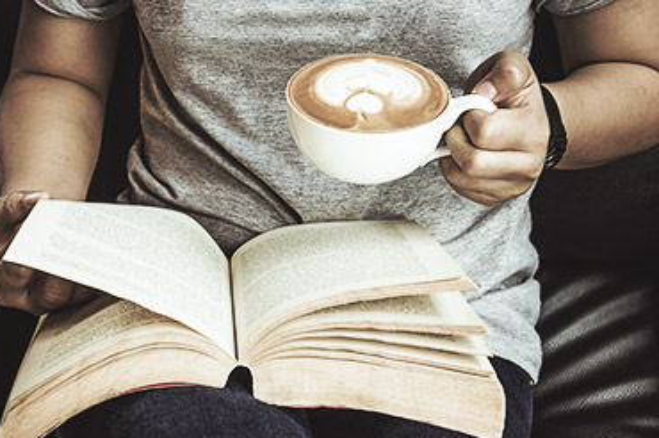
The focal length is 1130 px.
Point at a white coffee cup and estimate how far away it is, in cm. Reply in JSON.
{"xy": [376, 145], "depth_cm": 68.5}
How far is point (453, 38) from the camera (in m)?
0.799
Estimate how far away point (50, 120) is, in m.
0.927
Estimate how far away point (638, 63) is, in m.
0.837
